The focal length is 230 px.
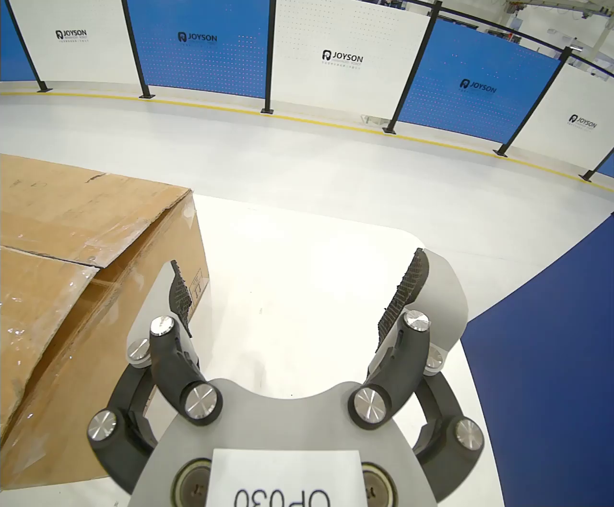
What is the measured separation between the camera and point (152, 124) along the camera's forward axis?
2.09 meters

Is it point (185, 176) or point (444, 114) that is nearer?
point (185, 176)

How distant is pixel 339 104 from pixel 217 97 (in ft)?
4.50

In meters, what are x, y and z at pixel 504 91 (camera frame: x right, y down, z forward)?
(2.329, -1.727, 2.298)

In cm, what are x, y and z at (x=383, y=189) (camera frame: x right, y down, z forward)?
(70.8, -46.3, 184.7)

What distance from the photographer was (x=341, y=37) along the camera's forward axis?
2097mm

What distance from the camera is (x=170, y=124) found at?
7.000 feet

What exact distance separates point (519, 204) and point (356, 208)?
1797 mm

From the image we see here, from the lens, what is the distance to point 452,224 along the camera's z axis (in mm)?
1652

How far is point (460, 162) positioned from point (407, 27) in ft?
4.79

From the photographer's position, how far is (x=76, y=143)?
1.76 meters

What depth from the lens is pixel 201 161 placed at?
177.2 centimetres

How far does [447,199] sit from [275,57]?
84.51 inches

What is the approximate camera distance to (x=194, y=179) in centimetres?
160.9

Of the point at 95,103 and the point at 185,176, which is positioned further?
the point at 95,103

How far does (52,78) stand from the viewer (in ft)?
7.90

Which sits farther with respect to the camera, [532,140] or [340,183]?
[532,140]
